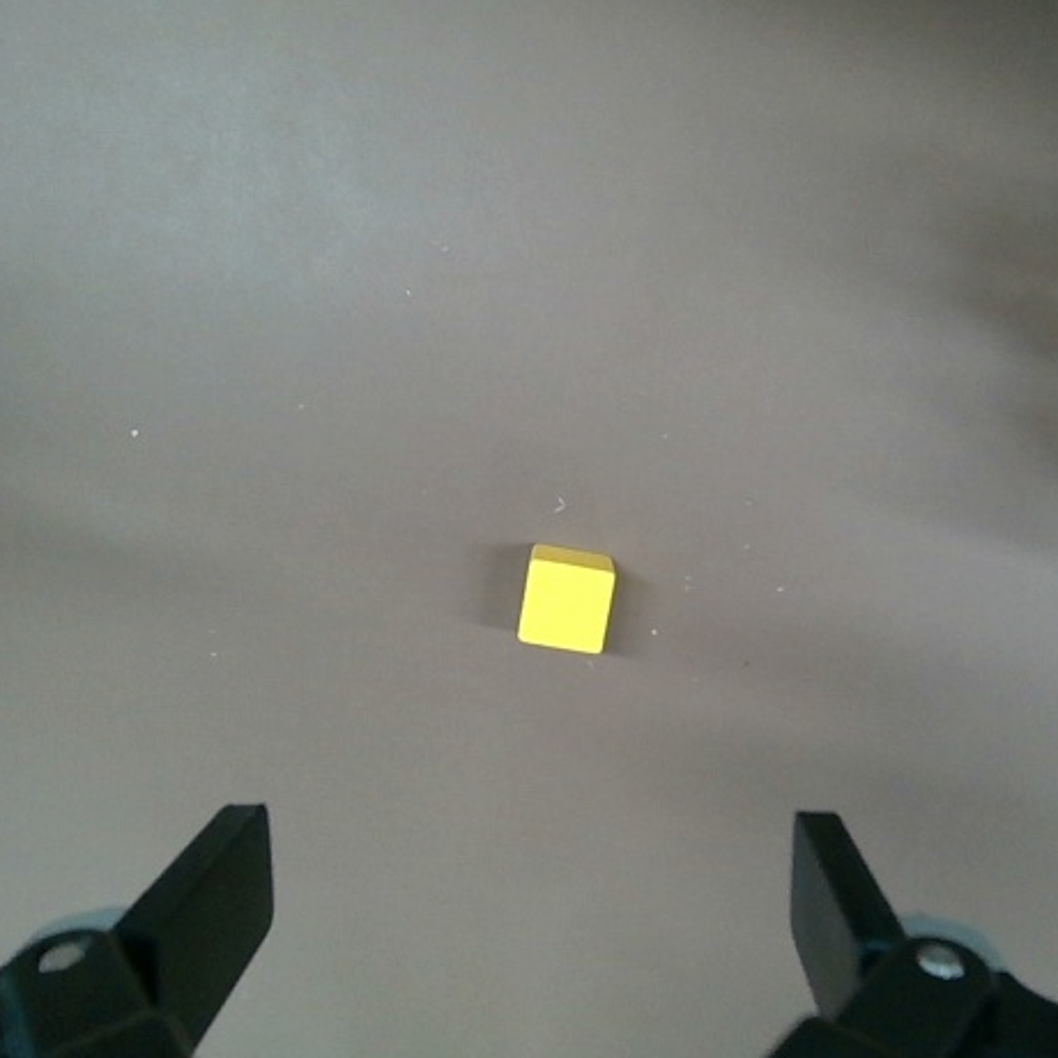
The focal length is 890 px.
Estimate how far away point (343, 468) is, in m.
0.551
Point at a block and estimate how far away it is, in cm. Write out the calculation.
Location: (566, 599)
Opposite edges: (524, 593), (613, 606)
Apparent size = √((613 − 524)² + (606 − 593)²) = 90 px
Real size ≈ 5.1 cm
Depth = focal length × real size / apparent size = 890 × 5.1 / 90 = 50.4 cm
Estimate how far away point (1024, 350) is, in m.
0.540
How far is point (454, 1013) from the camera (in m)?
0.604
